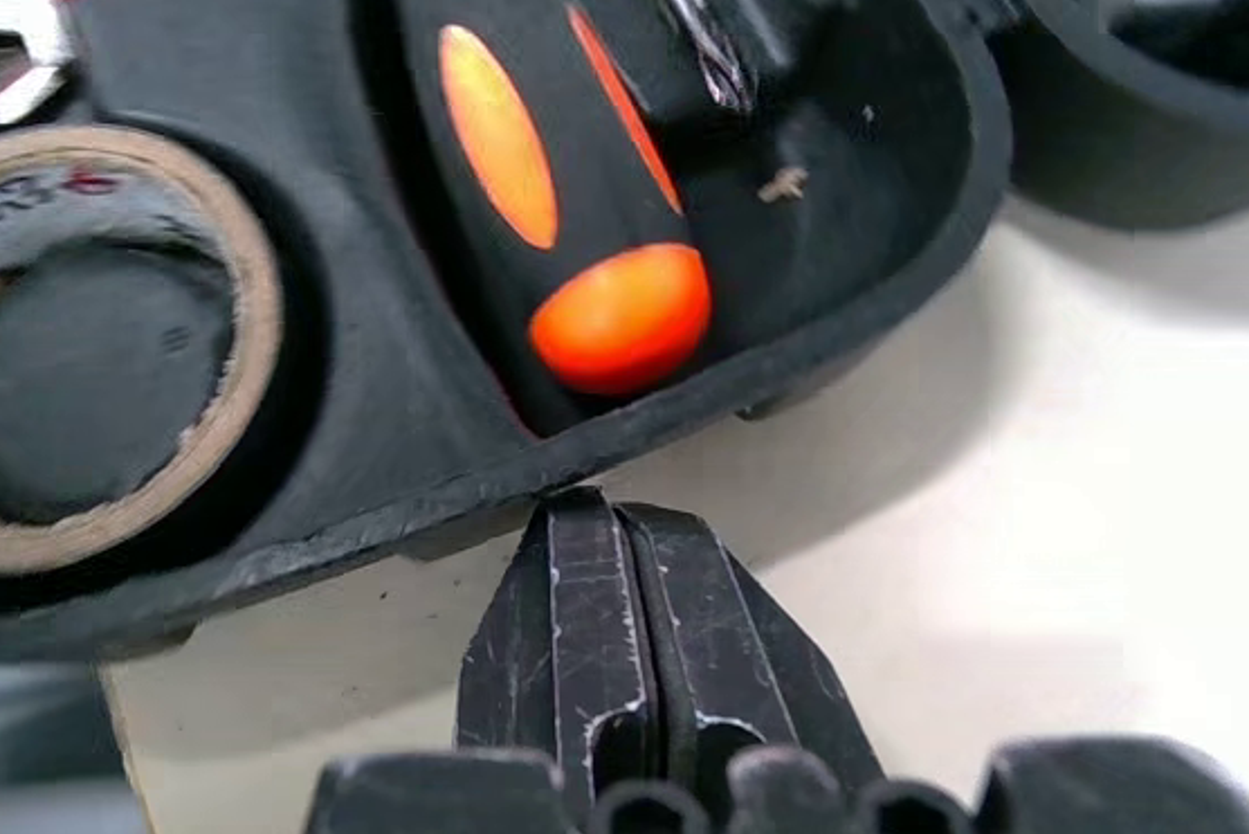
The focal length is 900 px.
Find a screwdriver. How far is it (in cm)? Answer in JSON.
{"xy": [567, 203], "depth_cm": 10.2}
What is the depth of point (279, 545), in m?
0.093
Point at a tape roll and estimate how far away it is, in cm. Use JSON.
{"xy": [23, 196], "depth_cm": 10.8}
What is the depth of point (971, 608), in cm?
11.2
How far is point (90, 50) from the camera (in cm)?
11.6
